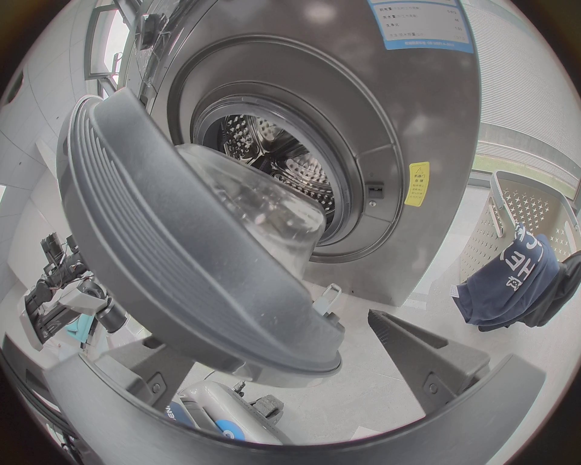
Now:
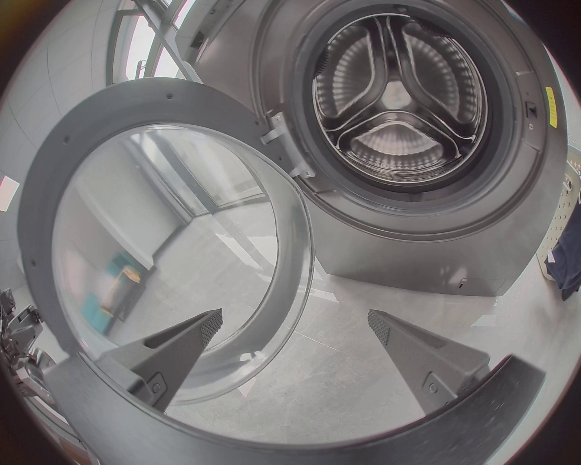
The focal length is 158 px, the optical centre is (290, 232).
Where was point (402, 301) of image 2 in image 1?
[314, 292]
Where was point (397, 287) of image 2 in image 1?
[311, 281]
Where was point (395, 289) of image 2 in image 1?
[312, 282]
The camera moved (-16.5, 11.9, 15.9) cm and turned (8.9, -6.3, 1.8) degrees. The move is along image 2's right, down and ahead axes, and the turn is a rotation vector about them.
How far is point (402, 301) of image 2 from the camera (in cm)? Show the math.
Same point in image 1: (314, 292)
Lens distortion: too large to triangulate
Estimated depth ≈ 38.8 cm
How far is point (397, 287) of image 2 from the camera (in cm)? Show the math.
Same point in image 1: (311, 281)
Lens distortion: too large to triangulate
Estimated depth ≈ 40.8 cm
